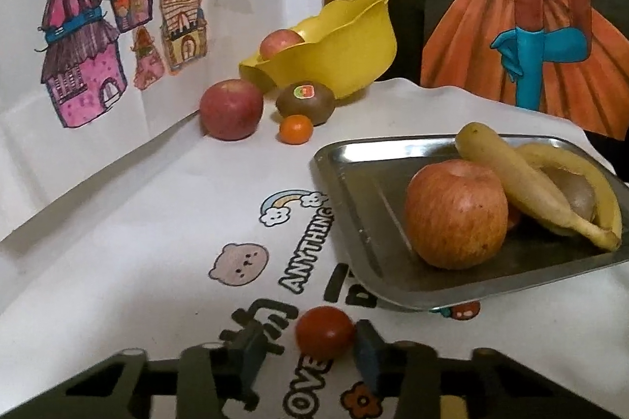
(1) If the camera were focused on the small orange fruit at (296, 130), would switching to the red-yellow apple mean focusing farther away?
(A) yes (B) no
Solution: B
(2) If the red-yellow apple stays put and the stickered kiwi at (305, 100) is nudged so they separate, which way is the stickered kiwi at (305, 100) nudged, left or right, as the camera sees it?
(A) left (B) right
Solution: A
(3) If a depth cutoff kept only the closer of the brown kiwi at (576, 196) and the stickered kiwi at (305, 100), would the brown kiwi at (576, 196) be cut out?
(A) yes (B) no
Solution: B
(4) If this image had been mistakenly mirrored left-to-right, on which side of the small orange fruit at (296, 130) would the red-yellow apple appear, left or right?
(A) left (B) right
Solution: A
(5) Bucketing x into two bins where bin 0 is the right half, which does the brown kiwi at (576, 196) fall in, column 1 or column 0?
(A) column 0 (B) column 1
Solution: A
